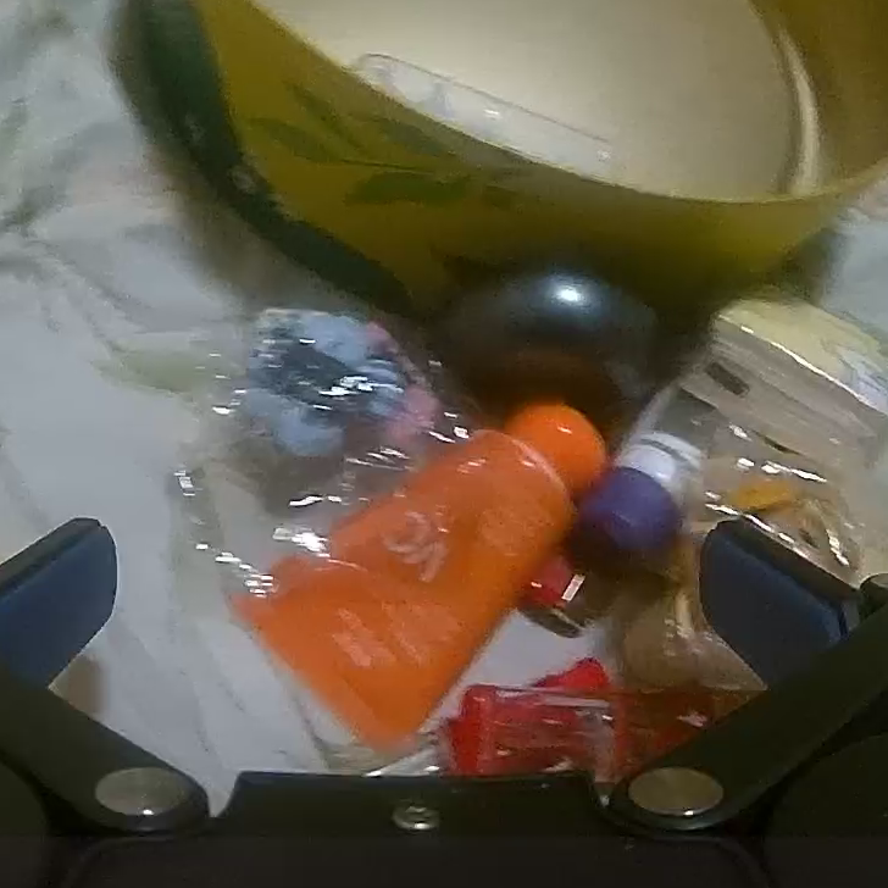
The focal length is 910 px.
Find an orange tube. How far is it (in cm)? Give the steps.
Location: (375, 626)
Edges: (305, 686), (578, 413)
Size in the image = √((578 − 305)² + (686 − 413)²) = 386 px
Actual size ≈ 9.6 cm
Distance from the camera = focal length × actual size ÷ size in the image = 910 × 9.6 ÷ 386 = 22.6 cm
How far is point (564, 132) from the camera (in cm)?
27.0
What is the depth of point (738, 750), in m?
0.065
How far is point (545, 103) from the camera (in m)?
0.315
